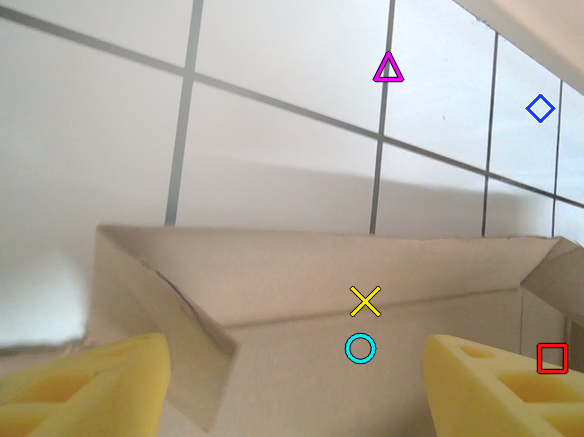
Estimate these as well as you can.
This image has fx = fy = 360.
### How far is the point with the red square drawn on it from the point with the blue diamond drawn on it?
20.1 cm

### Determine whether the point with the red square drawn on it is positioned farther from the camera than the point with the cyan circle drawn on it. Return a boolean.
true

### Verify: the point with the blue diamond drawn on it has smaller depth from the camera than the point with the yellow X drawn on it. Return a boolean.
false

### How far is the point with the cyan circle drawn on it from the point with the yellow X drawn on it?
2.4 cm

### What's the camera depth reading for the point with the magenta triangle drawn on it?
18.9 cm

